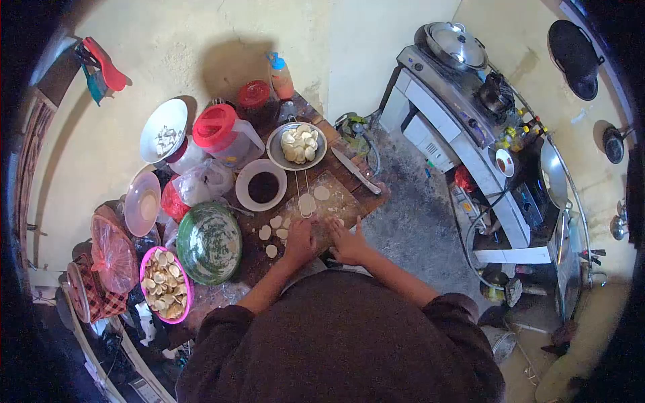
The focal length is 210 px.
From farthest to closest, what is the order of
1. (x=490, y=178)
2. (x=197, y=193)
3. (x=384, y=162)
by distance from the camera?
1. (x=384, y=162)
2. (x=490, y=178)
3. (x=197, y=193)

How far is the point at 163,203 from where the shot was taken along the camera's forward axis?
20.65 inches

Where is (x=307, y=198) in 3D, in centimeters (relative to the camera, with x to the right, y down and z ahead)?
(-5.8, 0.5, 61.1)

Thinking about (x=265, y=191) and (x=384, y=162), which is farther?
(x=384, y=162)

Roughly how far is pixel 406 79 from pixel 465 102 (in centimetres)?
39.2

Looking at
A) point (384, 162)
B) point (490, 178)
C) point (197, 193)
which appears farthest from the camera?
point (384, 162)

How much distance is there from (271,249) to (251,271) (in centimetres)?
9.8

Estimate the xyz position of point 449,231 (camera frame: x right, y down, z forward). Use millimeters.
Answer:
(957, 275, 1401)

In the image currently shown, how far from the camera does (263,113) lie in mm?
617

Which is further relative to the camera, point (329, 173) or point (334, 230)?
point (329, 173)

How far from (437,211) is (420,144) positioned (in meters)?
0.543

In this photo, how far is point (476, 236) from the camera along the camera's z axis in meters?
1.311

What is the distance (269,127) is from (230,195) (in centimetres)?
25.5

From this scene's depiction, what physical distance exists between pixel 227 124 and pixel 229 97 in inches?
7.80

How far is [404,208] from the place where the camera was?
143.5 centimetres

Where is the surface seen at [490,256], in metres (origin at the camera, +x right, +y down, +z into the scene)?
(1.340, 0.492, 1.255)

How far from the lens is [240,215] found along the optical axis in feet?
1.990

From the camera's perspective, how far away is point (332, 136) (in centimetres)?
68.4

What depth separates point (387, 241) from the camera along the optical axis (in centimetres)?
139.1

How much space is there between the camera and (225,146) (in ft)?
1.608

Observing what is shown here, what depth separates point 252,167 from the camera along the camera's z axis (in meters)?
0.595

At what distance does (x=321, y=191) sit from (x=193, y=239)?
1.509ft

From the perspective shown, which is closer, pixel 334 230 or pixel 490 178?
pixel 334 230
